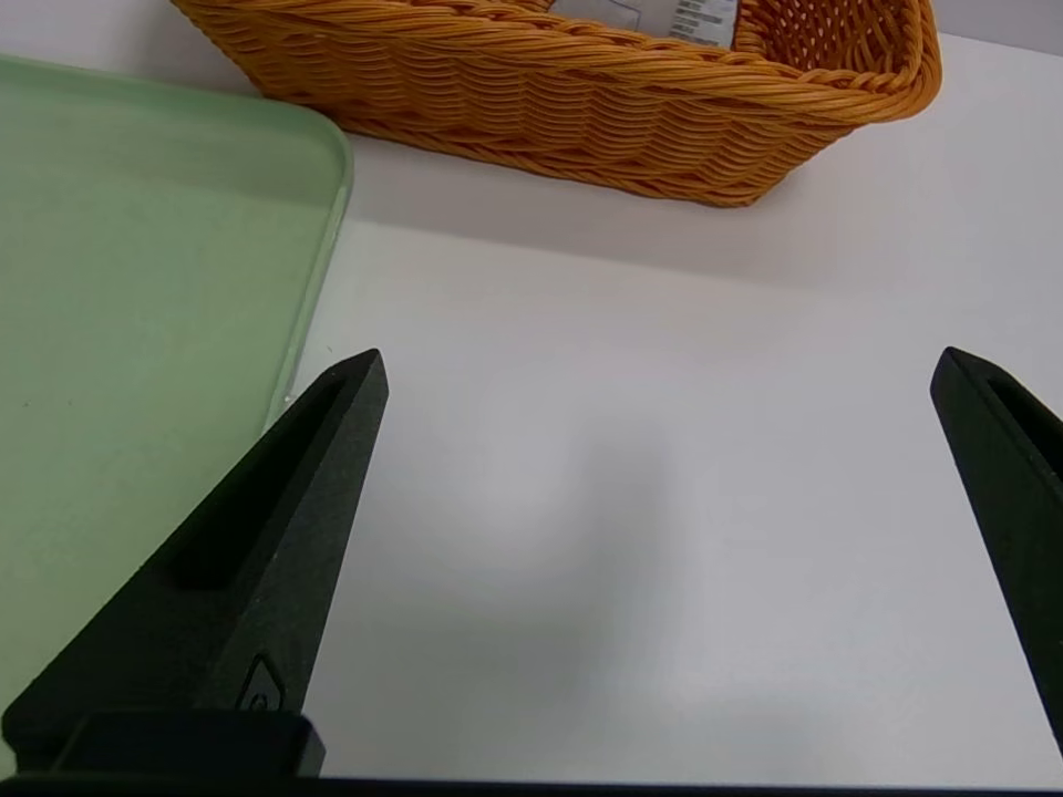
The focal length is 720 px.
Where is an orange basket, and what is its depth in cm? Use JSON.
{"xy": [517, 86], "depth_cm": 26.3}
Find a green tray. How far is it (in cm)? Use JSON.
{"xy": [114, 206], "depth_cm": 27.3}
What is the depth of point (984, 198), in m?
0.364
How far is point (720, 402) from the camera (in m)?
0.274
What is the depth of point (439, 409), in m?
0.253
